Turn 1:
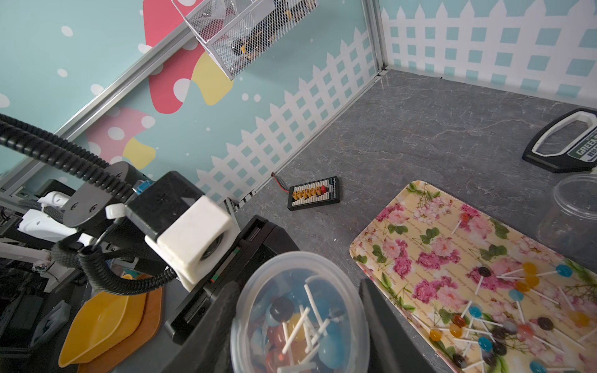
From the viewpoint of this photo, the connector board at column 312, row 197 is 55.2 centimeters away.
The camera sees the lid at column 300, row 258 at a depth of 10.0 centimeters.
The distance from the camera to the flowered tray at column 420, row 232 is 39.9 centimeters.
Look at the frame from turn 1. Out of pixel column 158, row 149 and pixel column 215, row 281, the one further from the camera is pixel column 158, row 149.
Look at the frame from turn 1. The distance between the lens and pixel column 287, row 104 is 69.4 centimeters.
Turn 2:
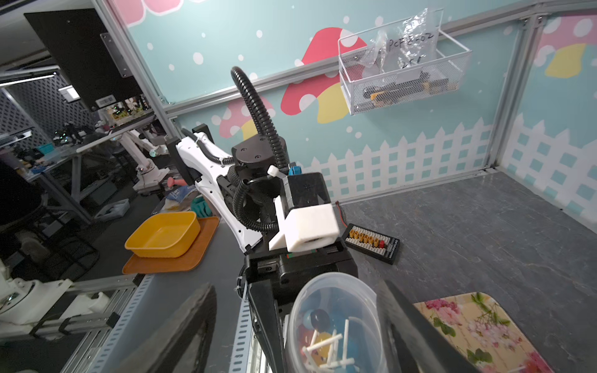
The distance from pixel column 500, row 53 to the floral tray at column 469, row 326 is 65.7 centimeters.
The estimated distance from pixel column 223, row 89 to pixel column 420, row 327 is 65.6 centimeters.
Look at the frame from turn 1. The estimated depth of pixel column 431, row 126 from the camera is 51.8 centimeters.
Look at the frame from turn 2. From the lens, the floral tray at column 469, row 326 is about 39.0 centimeters away.
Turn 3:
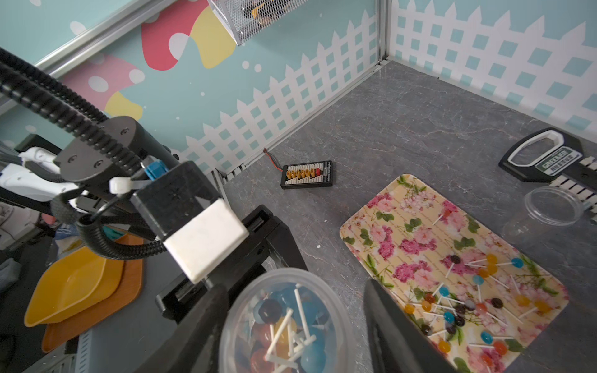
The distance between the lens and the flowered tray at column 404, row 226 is 43.7 centimeters.
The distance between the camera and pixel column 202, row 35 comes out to 49.5 centimeters.
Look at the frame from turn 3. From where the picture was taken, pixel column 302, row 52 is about 64.5 centimeters away.
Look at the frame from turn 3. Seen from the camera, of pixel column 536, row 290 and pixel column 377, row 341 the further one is pixel column 536, row 290.
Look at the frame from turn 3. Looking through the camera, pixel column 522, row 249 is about 36.1 centimeters away.
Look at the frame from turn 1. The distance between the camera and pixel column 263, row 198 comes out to 66.4 centimeters.
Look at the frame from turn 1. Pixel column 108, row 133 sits 50.7 centimeters from the camera.
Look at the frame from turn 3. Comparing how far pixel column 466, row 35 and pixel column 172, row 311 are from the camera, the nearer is pixel column 172, row 311.
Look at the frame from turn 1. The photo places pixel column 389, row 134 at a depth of 56.9 centimeters.
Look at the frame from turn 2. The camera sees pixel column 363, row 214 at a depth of 67.6 centimeters.
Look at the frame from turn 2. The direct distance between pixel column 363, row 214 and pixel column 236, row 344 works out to 47.6 centimeters.
